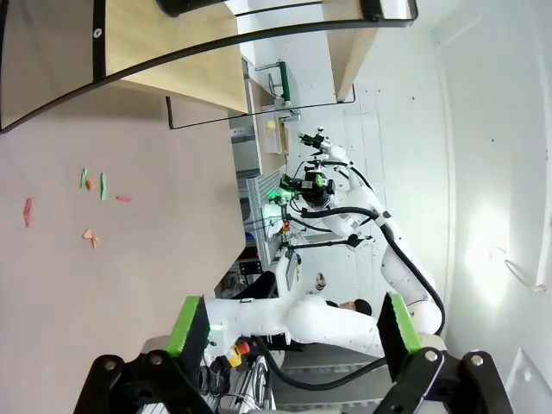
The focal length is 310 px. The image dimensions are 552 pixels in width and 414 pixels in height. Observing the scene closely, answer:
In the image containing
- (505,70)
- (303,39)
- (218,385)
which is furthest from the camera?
(303,39)

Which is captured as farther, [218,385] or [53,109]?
[218,385]

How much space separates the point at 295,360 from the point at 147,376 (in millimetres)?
5196

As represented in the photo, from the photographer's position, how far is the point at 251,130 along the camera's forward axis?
1835mm

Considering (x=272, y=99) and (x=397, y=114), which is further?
(x=397, y=114)

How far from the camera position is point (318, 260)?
4.14 m

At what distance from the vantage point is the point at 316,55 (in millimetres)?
3336

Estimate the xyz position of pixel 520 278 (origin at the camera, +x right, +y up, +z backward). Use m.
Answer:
(2.402, -0.653, -2.351)

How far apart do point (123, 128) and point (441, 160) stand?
374.0 cm

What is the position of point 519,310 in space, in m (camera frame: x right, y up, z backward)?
(2.463, -0.995, -2.358)

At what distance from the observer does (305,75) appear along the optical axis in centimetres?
342.2

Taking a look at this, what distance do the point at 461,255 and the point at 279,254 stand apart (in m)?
2.63

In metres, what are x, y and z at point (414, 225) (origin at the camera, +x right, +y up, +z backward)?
(1.734, -0.174, -3.657)

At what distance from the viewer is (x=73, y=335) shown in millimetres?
294

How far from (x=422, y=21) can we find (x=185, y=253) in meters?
3.72

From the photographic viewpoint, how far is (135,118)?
1.531ft

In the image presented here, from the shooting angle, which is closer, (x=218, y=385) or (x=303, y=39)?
(x=218, y=385)

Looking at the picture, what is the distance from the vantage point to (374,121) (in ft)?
11.41

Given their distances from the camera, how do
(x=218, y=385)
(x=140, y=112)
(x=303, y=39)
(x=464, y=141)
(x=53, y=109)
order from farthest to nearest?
(x=303, y=39) → (x=464, y=141) → (x=218, y=385) → (x=140, y=112) → (x=53, y=109)

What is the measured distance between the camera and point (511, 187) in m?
2.38

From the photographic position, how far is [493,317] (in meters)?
2.84

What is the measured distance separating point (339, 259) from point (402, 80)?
2423 millimetres

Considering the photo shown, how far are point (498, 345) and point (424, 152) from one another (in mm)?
2498
